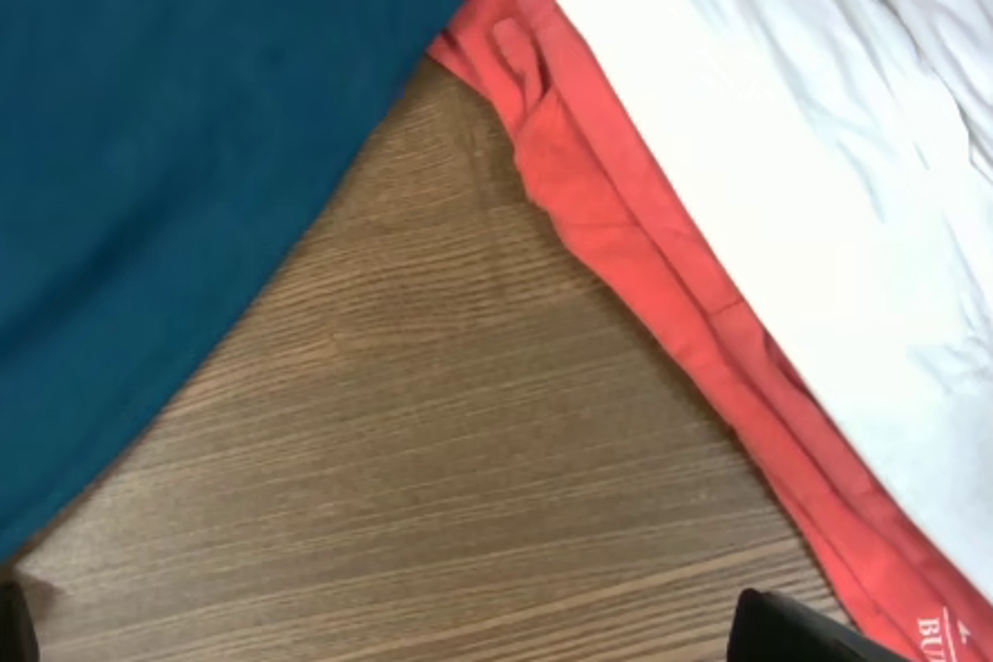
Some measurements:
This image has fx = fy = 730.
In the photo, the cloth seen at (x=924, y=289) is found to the right of the gripper.
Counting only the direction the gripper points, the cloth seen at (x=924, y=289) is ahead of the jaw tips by 182 mm.
